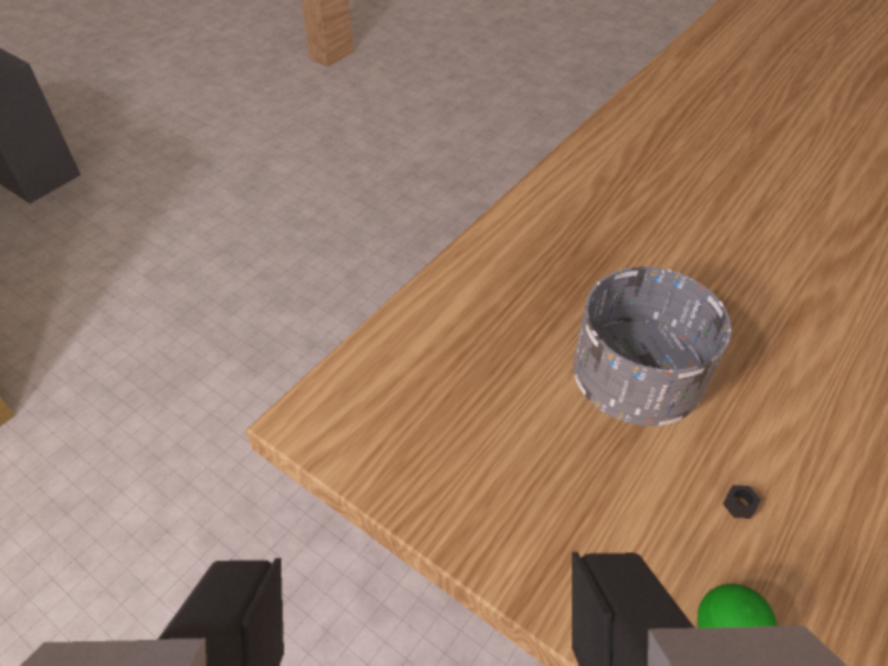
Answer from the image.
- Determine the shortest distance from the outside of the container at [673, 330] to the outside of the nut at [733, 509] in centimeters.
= 6.2
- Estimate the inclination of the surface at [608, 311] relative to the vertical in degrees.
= 0
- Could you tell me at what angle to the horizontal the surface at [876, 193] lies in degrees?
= 0
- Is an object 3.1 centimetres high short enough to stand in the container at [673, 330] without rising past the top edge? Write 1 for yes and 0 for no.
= 1
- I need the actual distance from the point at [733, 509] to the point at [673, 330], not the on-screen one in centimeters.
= 15.7
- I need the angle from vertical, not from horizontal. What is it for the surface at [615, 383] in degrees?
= 0
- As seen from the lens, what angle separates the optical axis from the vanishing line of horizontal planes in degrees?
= 49
